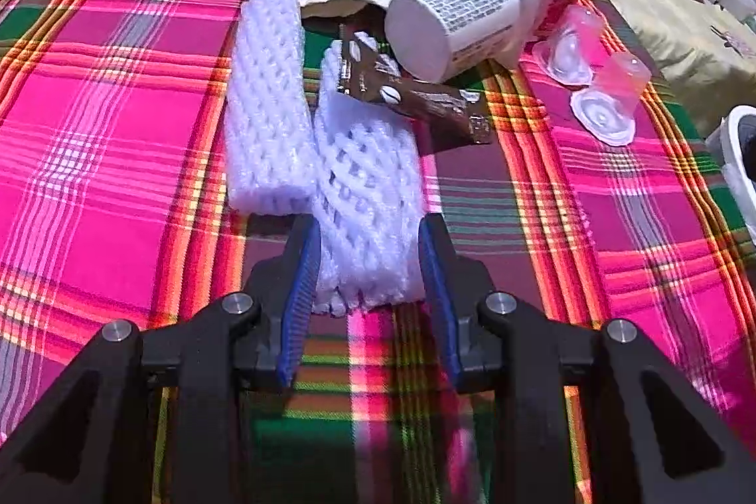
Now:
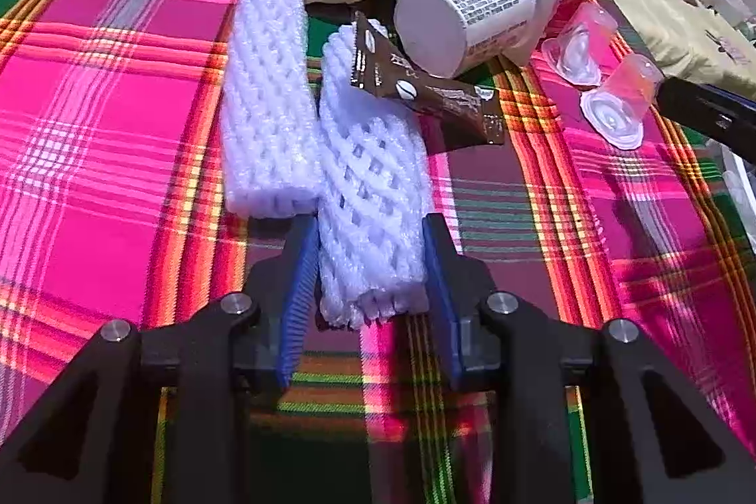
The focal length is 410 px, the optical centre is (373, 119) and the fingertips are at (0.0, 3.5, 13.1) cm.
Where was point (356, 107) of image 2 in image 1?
[344, 113]
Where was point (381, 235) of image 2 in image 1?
[370, 231]
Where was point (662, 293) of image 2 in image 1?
[652, 285]
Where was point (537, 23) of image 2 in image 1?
[523, 27]
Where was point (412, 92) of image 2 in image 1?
[396, 97]
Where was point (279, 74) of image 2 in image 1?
[277, 85]
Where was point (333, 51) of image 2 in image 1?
[326, 62]
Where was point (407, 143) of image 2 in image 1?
[390, 146]
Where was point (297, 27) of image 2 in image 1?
[294, 42]
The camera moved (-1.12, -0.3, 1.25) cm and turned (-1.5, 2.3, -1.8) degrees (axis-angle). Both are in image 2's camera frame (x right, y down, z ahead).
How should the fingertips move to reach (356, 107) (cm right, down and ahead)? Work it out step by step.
Same point in image 1: (344, 113)
Lens distortion: small
Corrected for the turn = (344, 113) rotated by (1.5, -2.3, 1.8) degrees = (328, 101)
Disparity in x = 328 - 356 = -28 px
Pixels from centre = 328 - 373 = -45 px
Depth = (focal length · move right - pixels from centre · move ahead) / disparity = (410 · (-1.12) - (-45) · 1.25) / (-28) = (-459.2 - (-56.25)) / (-28) = -402.95 / (-28) = 14.4 cm
Right of the camera = (x - centre x) · depth / focal length = (356 - 373) · 14.4 / 410 = -0.6 cm
Down from the camera = (y - centre y) · depth / focal length = (107 - 119) · 14.4 / 410 = -0.4 cm
From the fingertips = (right, down, depth) - fingertips = (-0.6, -0.4, 14.4) - (0.0, 3.5, 13.1) = (-0.6, -3.9, 1.3) cm
Between the fingers? no
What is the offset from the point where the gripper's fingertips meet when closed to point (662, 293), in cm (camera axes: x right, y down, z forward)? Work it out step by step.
Same point in image 1: (652, 285)
Lens distortion: too large to triangulate
Depth by eye ≈ 14.0 cm
Right of the camera ≈ 13.2 cm
Down from the camera ≈ 8.0 cm
From the fingertips = (right, down, depth) - fingertips = (13.2, 8.0, 14.0) - (0.0, 3.5, 13.1) = (13.2, 4.5, 0.9) cm
Between the fingers? no
